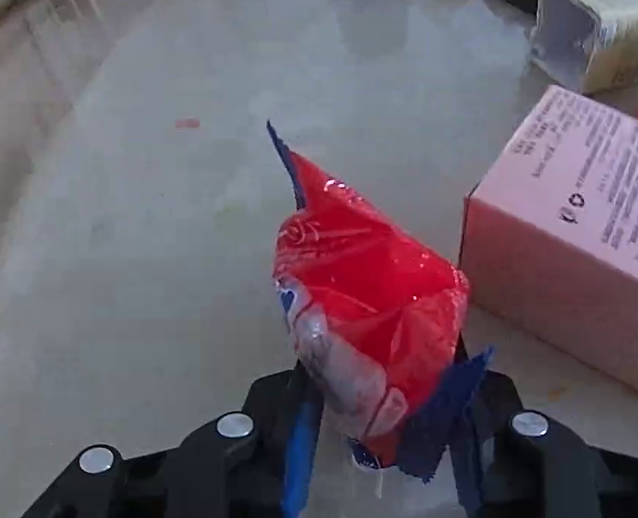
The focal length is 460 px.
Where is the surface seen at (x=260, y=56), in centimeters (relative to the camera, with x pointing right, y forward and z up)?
(-3.8, 25.4, 11.9)

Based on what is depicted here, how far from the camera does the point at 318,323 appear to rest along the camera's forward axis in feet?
0.30

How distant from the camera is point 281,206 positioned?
0.581ft

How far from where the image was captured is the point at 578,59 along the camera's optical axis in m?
0.18

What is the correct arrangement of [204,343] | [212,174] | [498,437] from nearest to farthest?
[498,437], [204,343], [212,174]

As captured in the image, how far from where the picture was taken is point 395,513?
106 millimetres

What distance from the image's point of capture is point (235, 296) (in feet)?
0.51

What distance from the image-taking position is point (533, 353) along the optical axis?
0.12 m

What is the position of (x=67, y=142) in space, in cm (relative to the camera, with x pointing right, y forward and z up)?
(-14.9, 23.6, 6.5)

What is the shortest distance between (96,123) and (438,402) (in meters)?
0.24

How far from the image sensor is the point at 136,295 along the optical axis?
163 mm

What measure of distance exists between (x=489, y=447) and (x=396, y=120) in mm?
157

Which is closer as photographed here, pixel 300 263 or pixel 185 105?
pixel 300 263

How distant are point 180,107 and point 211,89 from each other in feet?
0.07

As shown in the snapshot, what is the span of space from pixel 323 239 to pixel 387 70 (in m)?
0.16

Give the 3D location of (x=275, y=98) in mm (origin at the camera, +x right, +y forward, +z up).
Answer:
(-23, 223, 80)

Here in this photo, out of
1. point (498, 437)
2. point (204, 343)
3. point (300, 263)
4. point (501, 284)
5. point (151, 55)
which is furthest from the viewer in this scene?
point (151, 55)

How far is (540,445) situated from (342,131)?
16.1 cm

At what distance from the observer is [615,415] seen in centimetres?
10.7

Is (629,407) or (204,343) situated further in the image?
(204,343)

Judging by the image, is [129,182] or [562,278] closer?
[562,278]

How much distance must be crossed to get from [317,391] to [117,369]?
0.277ft

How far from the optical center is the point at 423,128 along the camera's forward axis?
0.631 feet
